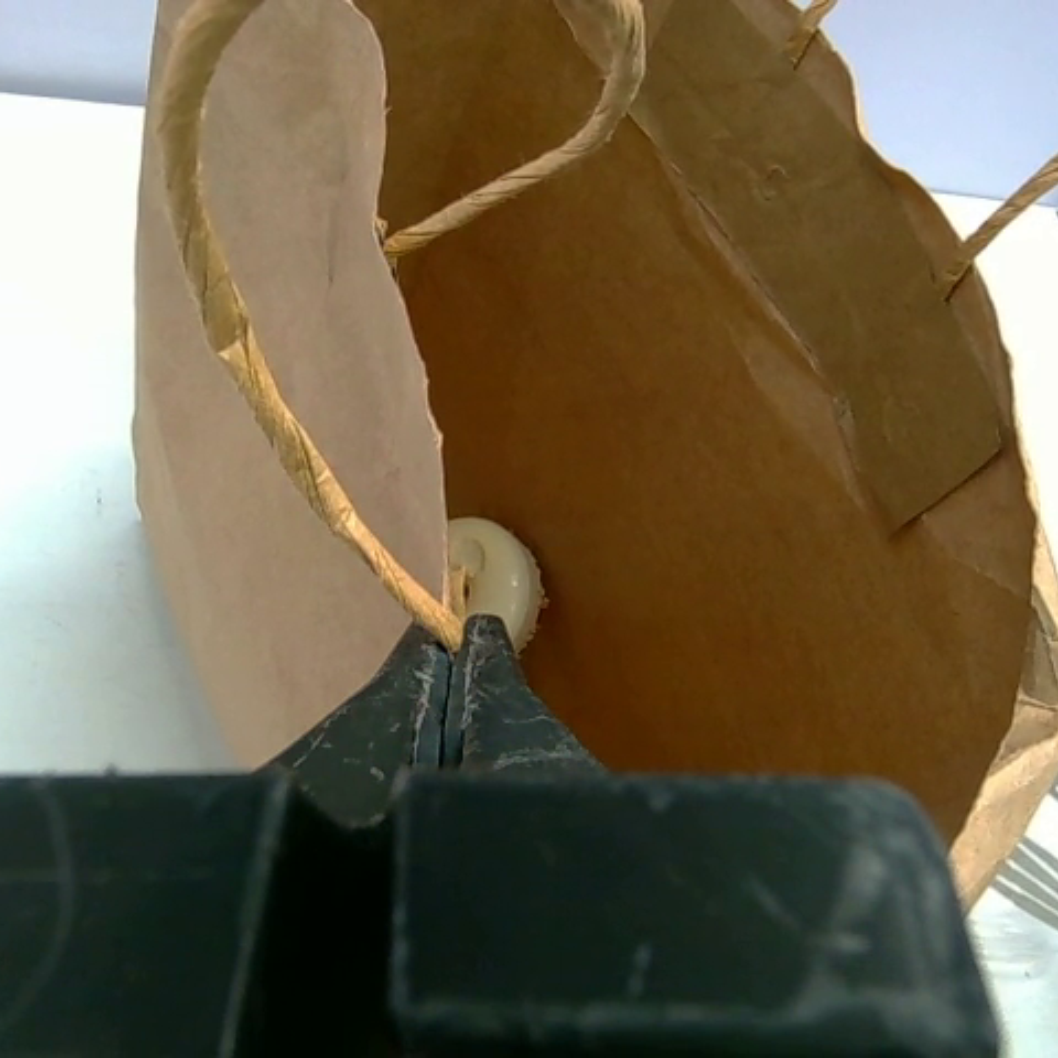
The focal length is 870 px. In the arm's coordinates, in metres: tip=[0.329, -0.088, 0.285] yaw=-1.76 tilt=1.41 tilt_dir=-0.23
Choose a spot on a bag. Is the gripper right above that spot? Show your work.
Bag: pixel (704, 364)
Where the gripper would land: (328, 870)
Offset right in the picture ≈ 0.079 m
Offset up in the picture ≈ 0.113 m
Picture right, in the arm's axes = (cos(yaw), sin(yaw)) = (cos(-1.76), sin(-1.76)) = (-0.188, -0.982)
Picture up, in the arm's axes = (-sin(yaw), cos(yaw)) = (0.982, -0.188)
Move = offset right * picture right + offset up * picture up = 0.079 * (-0.188, -0.982) + 0.113 * (0.982, -0.188) = (0.096, -0.099) m
Target = tip + move = (0.329, -0.088) + (0.096, -0.099) = (0.425, -0.187) m
Length of the move = sqrt(0.096^2 + (-0.099)^2) = 0.138 m
Lined up (within 0.02 m)? 0.138 >= 0.02, so no
